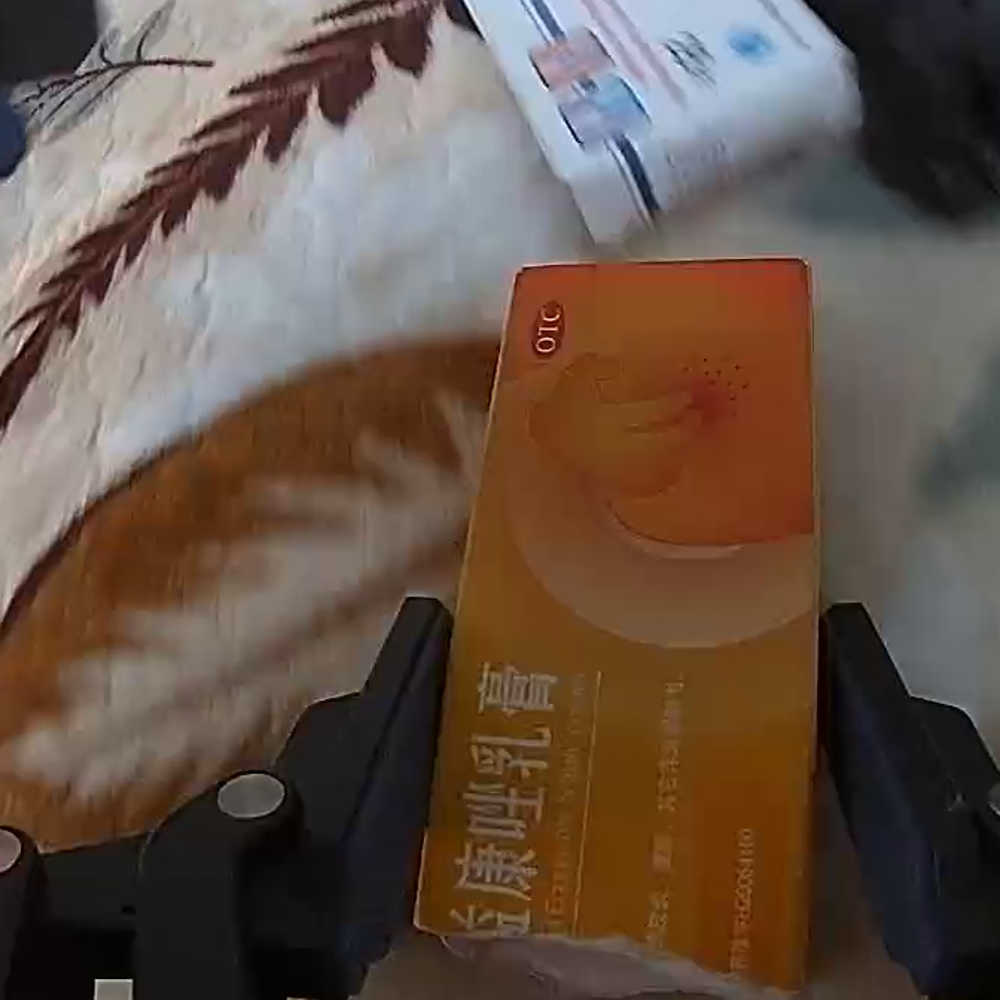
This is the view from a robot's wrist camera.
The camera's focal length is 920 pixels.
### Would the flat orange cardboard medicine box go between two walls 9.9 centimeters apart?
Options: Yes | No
Yes

